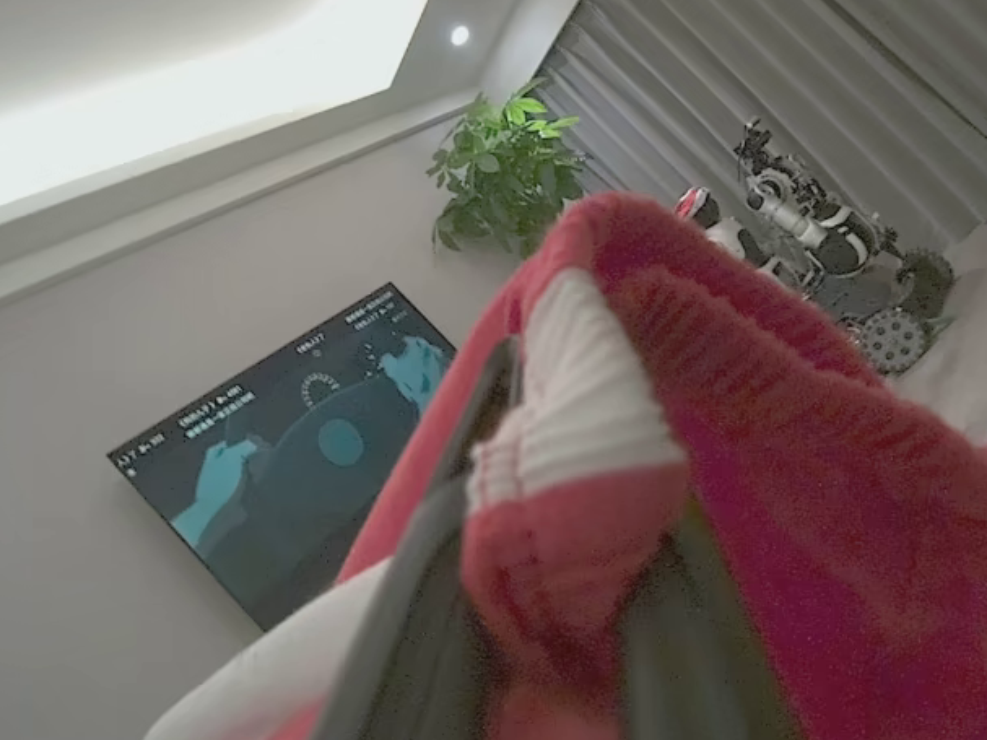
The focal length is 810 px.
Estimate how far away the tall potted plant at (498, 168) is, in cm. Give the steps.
Actual size ≈ 68.8 cm
Edge pixels: (430, 174), (581, 163)
Size in pixels = sqrt((581 - 430)^2 + (174 - 163)^2) = 151 px
Distance = focal length * actual size / size in pixels = 810 * 68.8 / 151 = 369.1 cm
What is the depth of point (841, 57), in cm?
331.1
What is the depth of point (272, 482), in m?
2.459
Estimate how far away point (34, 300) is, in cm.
250.3
